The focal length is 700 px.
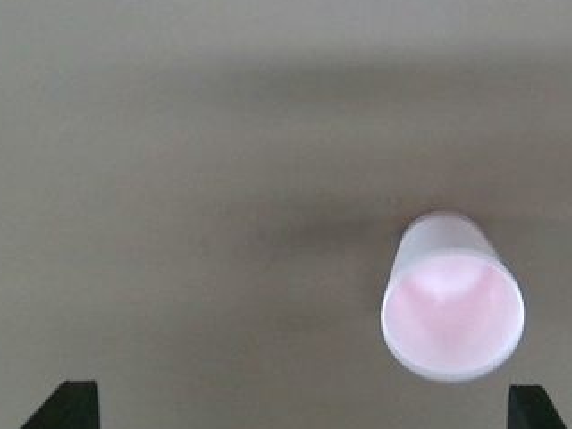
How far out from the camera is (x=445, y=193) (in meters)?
0.44

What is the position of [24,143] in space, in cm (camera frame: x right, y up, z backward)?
(-17.0, 4.7, -46.5)

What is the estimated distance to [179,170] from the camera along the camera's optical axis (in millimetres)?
456

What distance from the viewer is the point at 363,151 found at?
435 millimetres

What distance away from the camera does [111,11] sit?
42.6 cm

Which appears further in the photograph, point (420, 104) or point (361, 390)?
point (361, 390)

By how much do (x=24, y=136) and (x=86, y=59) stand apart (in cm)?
6.8

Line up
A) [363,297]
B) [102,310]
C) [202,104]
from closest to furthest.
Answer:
[202,104] → [363,297] → [102,310]

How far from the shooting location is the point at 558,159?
1.374ft

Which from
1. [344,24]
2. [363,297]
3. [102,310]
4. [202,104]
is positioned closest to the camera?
[344,24]

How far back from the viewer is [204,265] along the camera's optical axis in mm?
477

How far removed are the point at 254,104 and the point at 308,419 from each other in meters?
0.23

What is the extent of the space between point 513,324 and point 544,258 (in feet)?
0.27

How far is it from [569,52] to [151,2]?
256 mm

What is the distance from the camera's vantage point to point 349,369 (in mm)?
490

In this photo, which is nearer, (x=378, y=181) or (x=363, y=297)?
(x=378, y=181)

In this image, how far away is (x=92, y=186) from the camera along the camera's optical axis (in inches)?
18.45

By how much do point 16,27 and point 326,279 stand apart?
0.25 metres

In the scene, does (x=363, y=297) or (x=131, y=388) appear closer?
(x=363, y=297)

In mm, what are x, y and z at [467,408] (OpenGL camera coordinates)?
(127, -134, -488)

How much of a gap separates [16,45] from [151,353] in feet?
0.74

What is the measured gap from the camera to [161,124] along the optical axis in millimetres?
447

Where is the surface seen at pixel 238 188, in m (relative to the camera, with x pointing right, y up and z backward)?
(-0.030, 0.018, -0.455)
